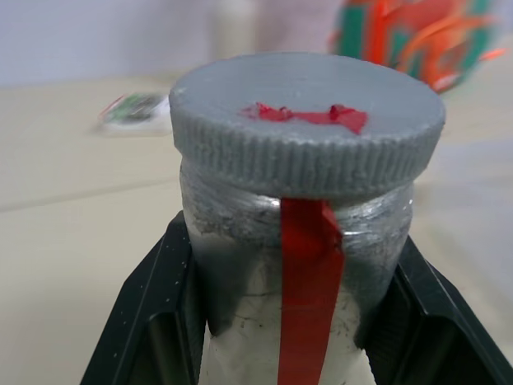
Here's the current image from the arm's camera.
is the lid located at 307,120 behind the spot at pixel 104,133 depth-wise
no
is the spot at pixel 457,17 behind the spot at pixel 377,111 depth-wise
yes
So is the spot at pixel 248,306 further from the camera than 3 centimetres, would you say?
yes
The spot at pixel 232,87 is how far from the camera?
roughly 6.2 centimetres
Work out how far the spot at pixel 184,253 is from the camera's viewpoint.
roughly 6.8 centimetres
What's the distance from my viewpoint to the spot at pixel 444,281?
roughly 6.3 centimetres
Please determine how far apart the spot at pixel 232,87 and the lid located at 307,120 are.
roughly 1.7 centimetres
